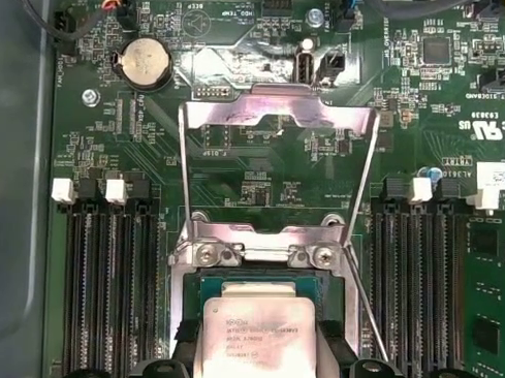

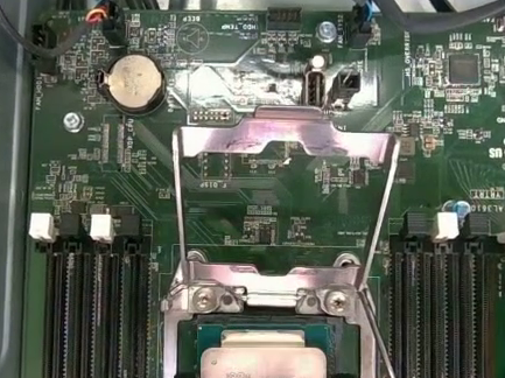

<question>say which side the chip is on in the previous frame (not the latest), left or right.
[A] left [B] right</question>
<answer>[B] right</answer>
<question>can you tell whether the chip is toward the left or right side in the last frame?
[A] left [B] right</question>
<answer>[B] right</answer>
